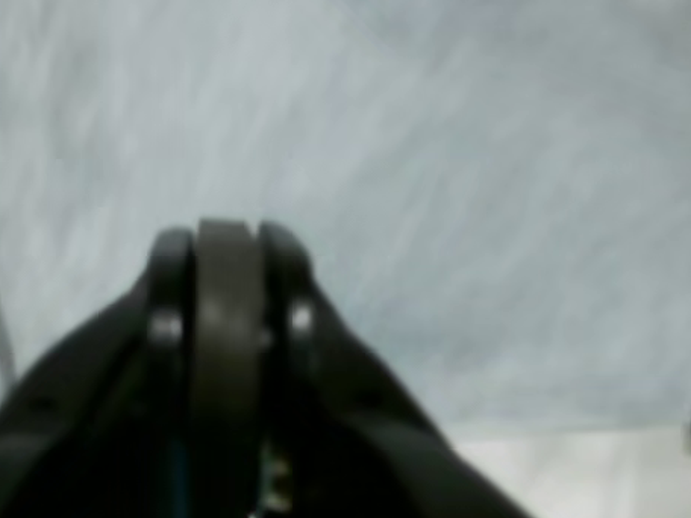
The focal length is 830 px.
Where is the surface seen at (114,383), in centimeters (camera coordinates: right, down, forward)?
(-2.7, 1.4, 9.1)

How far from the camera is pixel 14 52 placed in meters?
0.190

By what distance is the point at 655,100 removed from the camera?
0.399 m

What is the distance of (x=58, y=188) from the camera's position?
200 mm

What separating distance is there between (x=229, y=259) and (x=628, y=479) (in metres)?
0.401

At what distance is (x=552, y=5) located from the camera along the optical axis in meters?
0.345

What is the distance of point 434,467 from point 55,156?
0.152m

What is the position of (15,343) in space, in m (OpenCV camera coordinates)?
(-0.081, 0.020, 0.192)

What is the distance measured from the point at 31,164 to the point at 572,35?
239mm

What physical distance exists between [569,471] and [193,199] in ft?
0.869

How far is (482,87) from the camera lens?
318 millimetres

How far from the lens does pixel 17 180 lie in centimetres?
19.2

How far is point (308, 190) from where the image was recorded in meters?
0.261

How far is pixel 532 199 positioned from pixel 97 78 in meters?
0.193

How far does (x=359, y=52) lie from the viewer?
0.890 feet

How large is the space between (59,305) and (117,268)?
0.064ft

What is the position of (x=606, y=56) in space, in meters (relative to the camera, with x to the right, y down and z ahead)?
(0.106, -0.083, 0.373)

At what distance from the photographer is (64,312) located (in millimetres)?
202
